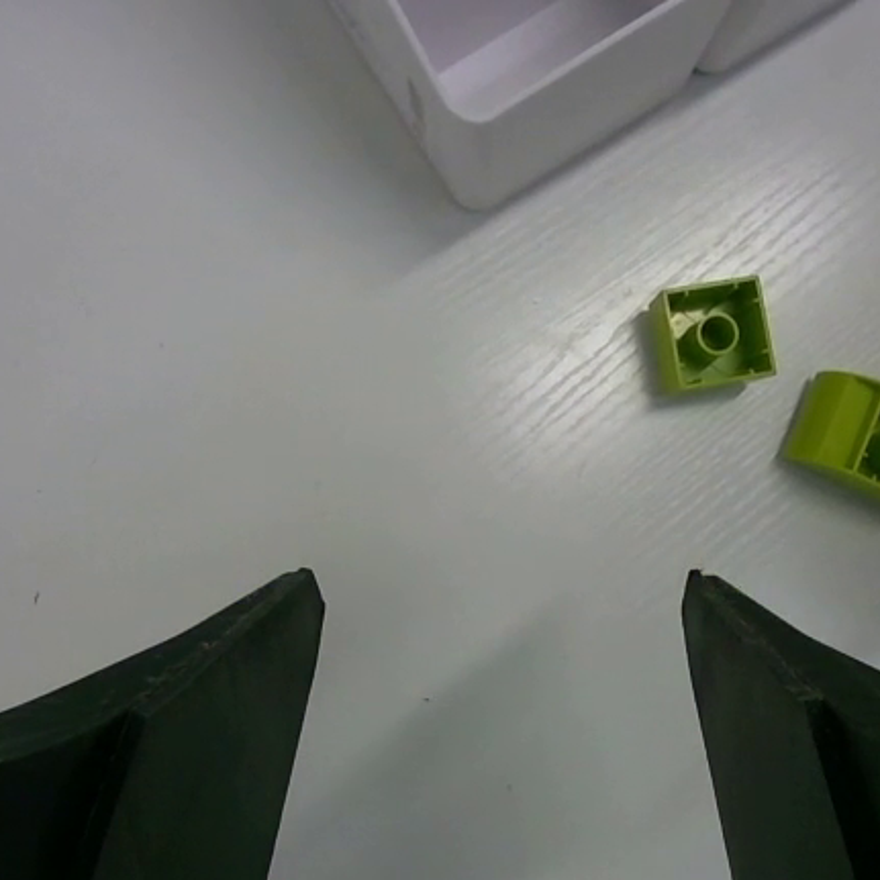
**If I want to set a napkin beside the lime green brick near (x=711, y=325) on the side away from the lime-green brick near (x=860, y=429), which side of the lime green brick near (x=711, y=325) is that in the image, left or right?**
left

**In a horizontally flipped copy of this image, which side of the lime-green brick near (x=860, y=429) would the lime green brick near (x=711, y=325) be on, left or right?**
right

